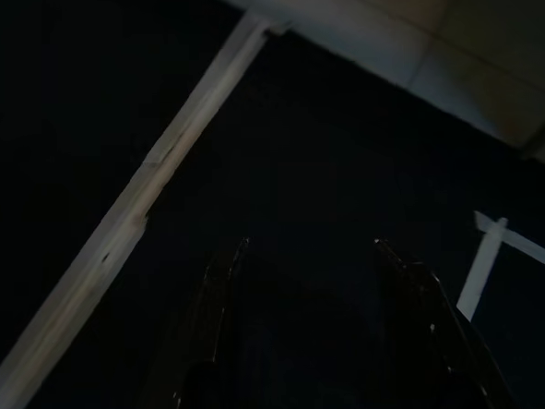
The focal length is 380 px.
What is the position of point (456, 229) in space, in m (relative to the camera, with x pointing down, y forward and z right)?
(0.045, 0.667, 0.331)

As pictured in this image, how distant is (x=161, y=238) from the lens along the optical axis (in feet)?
2.009

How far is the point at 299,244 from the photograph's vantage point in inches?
24.95

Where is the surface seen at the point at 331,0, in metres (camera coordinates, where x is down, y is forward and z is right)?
(-0.449, 0.823, 0.130)

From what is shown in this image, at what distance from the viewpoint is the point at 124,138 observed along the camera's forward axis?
25.93 inches

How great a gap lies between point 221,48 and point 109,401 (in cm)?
63.7

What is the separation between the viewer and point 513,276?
650 millimetres

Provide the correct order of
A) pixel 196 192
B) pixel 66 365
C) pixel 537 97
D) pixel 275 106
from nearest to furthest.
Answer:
pixel 66 365 < pixel 196 192 < pixel 275 106 < pixel 537 97

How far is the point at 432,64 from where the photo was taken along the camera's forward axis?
804mm

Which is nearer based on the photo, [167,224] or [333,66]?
[167,224]

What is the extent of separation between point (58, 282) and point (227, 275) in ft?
1.929

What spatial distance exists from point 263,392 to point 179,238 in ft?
0.887

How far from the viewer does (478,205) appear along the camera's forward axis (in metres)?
0.688

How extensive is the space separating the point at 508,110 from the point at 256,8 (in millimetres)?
575

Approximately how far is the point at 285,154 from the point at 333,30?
1.045 feet

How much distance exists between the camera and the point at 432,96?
778mm

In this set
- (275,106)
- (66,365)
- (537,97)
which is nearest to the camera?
(66,365)

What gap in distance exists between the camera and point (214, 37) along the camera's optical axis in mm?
752

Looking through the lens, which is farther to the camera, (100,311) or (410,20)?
(410,20)

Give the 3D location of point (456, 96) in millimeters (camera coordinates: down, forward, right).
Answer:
(-229, 784, 389)

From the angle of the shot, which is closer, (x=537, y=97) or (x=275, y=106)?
(x=275, y=106)

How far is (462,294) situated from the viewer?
0.632 m

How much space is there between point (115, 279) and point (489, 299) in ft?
2.030
